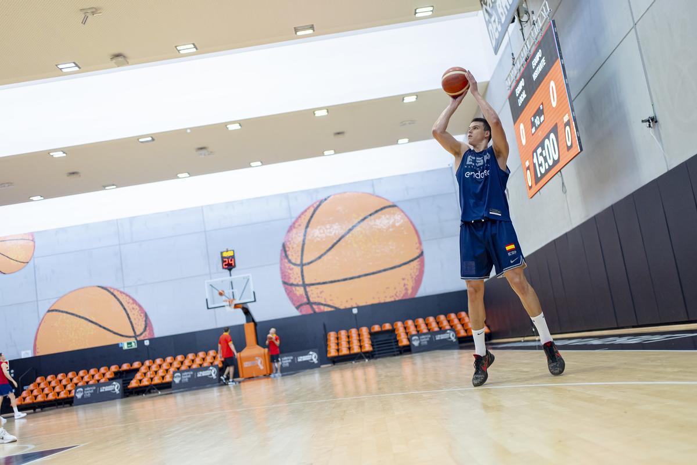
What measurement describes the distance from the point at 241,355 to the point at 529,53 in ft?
33.1

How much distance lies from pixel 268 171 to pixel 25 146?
741cm

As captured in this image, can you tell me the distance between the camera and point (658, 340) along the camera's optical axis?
390cm

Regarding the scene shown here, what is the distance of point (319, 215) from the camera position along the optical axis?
54.6ft

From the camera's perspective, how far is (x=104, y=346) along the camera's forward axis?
16484 mm

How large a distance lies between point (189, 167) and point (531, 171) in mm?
8085

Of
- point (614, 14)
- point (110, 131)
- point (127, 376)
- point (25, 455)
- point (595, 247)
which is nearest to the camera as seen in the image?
point (25, 455)

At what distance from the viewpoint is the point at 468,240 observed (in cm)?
347

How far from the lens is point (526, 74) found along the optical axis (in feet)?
23.0

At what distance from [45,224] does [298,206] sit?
24.8 ft

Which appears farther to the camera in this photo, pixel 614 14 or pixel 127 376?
pixel 127 376

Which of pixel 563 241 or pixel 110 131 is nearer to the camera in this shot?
pixel 563 241

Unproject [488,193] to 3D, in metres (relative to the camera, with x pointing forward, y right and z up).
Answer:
(3.43, 0.83, 0.23)

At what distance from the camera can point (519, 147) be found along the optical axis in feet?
26.1

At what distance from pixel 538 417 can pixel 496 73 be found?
8.99m

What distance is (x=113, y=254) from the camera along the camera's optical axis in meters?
17.0

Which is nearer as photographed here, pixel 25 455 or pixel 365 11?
pixel 25 455

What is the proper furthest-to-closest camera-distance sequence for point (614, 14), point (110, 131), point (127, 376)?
1. point (127, 376)
2. point (110, 131)
3. point (614, 14)

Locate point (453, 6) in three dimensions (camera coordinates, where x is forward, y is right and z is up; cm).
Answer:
(867, 158, 339)

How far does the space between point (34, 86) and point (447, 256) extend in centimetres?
1098

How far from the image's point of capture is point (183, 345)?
1630cm

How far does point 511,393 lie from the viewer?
2.62m

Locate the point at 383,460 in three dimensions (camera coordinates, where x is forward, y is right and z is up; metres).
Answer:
(1.64, 0.10, -0.65)
